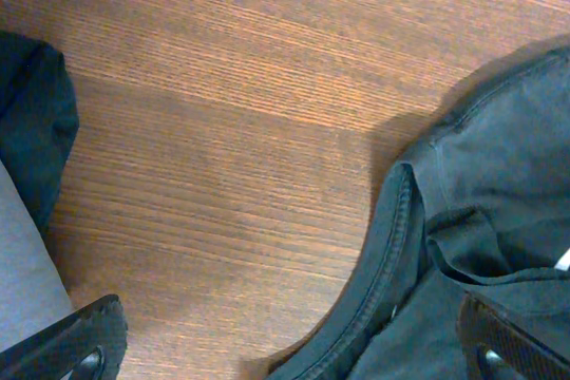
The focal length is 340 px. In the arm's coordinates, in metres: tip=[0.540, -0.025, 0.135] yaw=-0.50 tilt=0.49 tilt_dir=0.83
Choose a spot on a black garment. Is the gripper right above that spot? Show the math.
Black garment: at (13, 82)
Going straight down, the gripper lands at: (266, 244)
Offset right in the picture ≈ -0.130 m
Offset up in the picture ≈ 0.087 m
Picture right, in the arm's axes = (cos(yaw), sin(yaw)) = (cos(-0.50), sin(-0.50)) = (0.878, -0.479)
Picture up, in the arm's axes = (-sin(yaw), cos(yaw)) = (0.479, 0.878)
Move = offset right × picture right + offset up × picture up = -0.130 × (0.878, -0.479) + 0.087 × (0.479, 0.878) = (-0.072, 0.139) m
Goal = tip + move = (0.540, -0.025) + (-0.072, 0.139) = (0.468, 0.114) m
Distance to move = √((-0.072)² + 0.139²) = 0.157 m
Lined up (within 0.02 m)? 0.157 ≥ 0.02, so no
